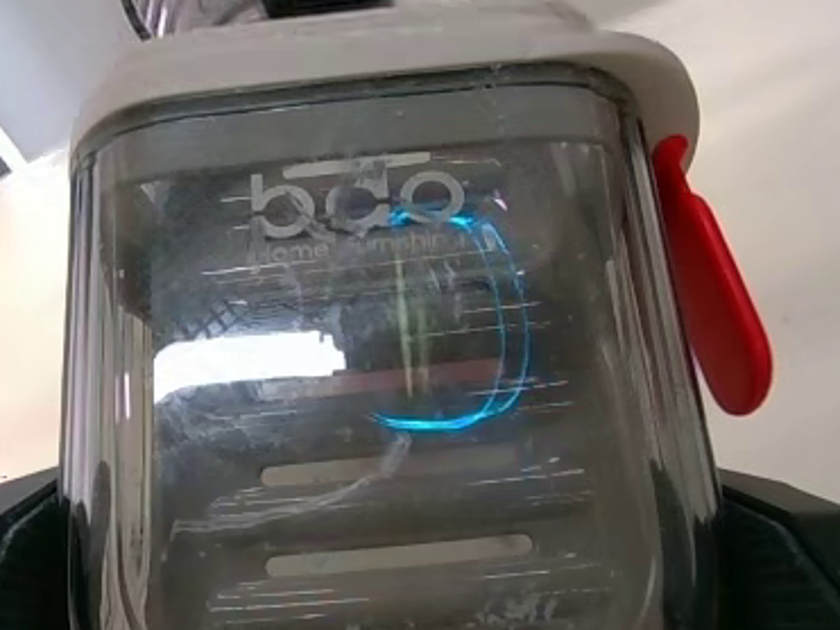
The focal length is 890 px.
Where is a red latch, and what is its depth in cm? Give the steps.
Pixel: (721, 318)
Edges: (654, 159), (756, 406)
Apparent span = √((756 − 654)² + (406 − 159)²) = 267 px
Actual span ≈ 3.0 cm
Distance = focal length × actual span ÷ apparent span = 890 × 3.0 ÷ 267 = 10.0 cm
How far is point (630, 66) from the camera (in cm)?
9.1
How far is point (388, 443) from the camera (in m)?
0.086
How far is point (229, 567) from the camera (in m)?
0.084
